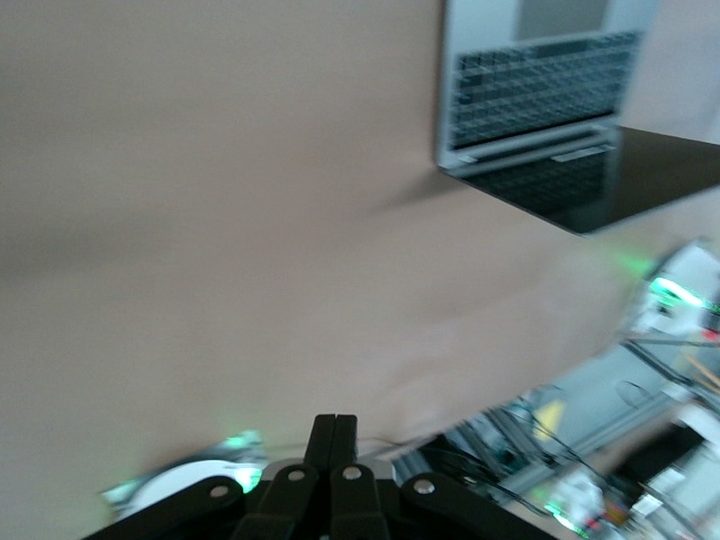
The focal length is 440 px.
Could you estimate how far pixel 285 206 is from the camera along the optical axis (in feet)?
1.465

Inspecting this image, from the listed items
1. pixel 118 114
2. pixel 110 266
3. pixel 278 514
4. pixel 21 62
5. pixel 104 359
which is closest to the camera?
pixel 278 514

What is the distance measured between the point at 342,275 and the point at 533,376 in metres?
0.596

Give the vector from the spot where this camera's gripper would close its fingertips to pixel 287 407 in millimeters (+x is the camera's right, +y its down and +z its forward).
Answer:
(-98, 126, 453)

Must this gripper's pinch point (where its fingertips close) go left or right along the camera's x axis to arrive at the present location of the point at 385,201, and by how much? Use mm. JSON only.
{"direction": "right", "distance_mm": 35}

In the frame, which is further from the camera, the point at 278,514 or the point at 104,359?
the point at 104,359

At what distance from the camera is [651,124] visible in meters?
0.645

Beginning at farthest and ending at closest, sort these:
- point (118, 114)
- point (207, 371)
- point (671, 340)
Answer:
point (671, 340) → point (207, 371) → point (118, 114)

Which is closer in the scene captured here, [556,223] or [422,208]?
[556,223]

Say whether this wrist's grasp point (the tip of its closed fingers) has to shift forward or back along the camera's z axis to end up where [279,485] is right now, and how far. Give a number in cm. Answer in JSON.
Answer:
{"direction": "back", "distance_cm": 5.2}

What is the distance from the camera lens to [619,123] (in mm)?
601

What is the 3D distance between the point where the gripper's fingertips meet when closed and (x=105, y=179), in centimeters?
31.4

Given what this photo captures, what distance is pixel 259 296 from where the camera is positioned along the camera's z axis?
0.492 metres

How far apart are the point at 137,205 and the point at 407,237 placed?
0.304 metres

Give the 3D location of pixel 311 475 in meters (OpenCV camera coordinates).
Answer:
(-0.014, 0.054, 0.117)

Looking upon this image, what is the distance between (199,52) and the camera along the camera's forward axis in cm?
34.0

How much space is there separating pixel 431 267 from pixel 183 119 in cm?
35.8

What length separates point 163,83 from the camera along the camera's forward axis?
0.340m

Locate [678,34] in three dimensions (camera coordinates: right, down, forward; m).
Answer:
(0.413, -0.315, 0.567)

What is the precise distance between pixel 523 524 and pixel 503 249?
587mm

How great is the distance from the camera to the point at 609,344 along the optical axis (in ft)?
3.369

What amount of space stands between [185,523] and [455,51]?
457 mm

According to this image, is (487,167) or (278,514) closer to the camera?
(278,514)

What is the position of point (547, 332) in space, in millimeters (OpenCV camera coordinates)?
(361, 113, 853)

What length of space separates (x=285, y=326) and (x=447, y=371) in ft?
1.144

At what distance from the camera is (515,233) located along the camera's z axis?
2.102ft

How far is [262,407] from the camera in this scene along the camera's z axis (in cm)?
59.4
